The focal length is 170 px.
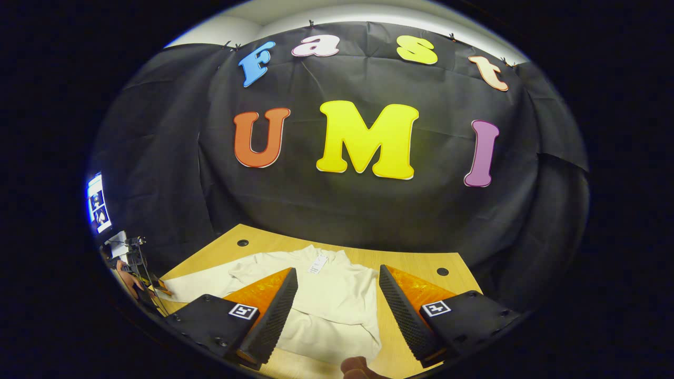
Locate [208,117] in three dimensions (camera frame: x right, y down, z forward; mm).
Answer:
(-822, -549, 736)

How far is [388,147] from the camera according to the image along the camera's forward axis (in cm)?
62.5

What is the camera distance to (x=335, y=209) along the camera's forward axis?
0.783 m

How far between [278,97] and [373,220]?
803 millimetres

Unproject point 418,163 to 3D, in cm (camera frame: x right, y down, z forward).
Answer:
(32.5, -13.8, 61.5)

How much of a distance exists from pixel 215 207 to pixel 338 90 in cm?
109.6

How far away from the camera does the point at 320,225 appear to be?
2.728 ft

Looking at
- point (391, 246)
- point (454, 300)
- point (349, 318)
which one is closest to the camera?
point (454, 300)

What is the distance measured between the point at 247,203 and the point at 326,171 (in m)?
0.530

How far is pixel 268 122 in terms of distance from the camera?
70.9 cm

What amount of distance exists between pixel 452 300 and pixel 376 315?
1.608 ft

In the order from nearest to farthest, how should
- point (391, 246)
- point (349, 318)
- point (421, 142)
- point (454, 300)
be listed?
point (454, 300)
point (349, 318)
point (421, 142)
point (391, 246)

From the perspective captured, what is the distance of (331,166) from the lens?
2.333 feet

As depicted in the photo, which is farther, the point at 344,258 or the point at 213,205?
the point at 213,205

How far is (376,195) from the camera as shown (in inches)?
27.99

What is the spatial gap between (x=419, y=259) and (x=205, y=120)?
5.105 ft

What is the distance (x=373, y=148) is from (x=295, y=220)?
55.1 centimetres

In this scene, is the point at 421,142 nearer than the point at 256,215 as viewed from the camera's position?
Yes

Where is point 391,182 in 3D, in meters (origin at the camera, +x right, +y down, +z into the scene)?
(0.223, -0.051, 0.676)

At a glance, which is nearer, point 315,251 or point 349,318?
point 349,318

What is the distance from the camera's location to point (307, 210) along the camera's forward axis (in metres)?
0.818

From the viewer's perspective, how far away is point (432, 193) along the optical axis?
0.643 metres

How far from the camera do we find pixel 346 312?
15.85 inches
